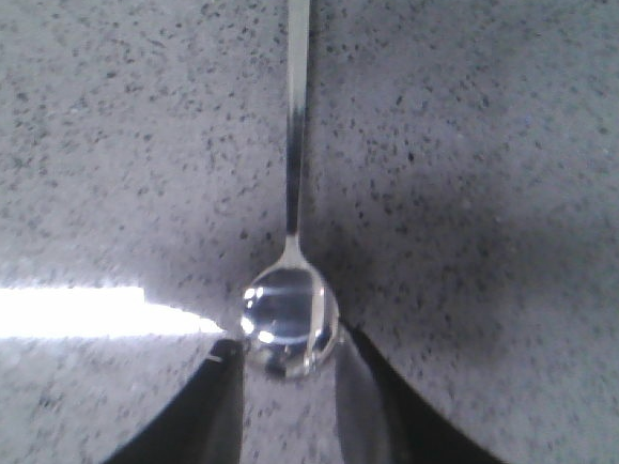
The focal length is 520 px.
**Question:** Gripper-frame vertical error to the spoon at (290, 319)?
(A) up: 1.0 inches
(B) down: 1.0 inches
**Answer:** (B) down: 1.0 inches

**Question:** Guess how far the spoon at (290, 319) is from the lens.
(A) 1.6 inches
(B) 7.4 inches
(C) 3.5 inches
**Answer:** (B) 7.4 inches

